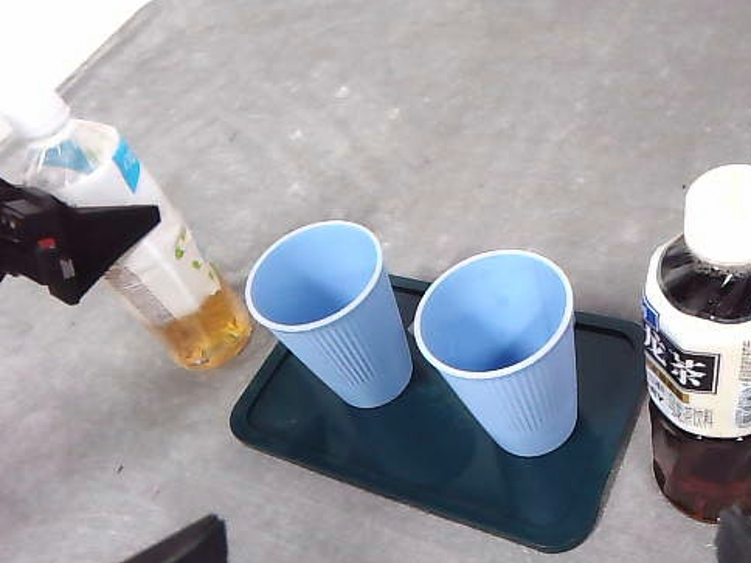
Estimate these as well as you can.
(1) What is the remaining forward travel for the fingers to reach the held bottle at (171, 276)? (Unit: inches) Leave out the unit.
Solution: 13.5
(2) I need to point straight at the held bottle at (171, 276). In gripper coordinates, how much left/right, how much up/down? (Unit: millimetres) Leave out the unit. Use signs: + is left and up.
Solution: [195, -38]
